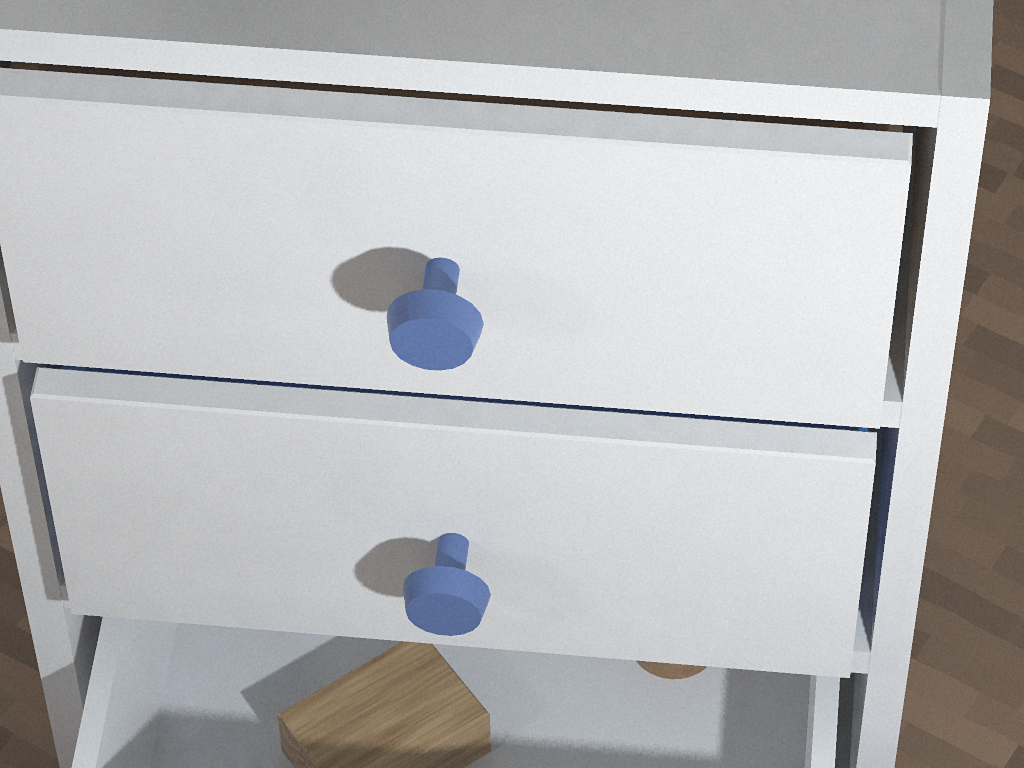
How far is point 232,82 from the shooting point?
3.829ft

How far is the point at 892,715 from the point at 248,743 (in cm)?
25.3

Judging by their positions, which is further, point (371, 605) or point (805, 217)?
point (371, 605)

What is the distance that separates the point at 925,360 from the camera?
107.2cm

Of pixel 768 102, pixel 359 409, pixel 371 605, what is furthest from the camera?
pixel 371 605

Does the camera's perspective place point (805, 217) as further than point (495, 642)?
No

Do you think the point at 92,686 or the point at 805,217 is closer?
the point at 805,217

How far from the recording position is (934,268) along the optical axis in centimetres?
103.8

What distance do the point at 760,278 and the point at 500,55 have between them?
0.104 meters

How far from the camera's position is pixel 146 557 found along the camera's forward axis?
3.867 feet

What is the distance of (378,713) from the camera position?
1315mm

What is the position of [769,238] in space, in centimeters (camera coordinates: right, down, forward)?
(7.2, -4.1, 101.7)

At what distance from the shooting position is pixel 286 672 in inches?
53.48

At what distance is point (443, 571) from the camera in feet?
3.707

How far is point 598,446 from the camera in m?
1.104

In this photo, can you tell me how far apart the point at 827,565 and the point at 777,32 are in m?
0.215

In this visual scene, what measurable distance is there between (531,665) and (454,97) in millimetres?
281

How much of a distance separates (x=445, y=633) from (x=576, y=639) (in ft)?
0.206

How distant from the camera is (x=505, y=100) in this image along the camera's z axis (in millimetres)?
1161

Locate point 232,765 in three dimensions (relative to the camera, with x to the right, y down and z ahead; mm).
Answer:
(-103, 141, 1334)

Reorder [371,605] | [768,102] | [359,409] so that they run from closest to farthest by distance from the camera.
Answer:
[768,102] → [359,409] → [371,605]

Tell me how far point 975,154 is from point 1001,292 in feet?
1.625

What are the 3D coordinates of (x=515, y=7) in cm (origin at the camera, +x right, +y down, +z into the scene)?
(0.1, -10.4, 100.1)
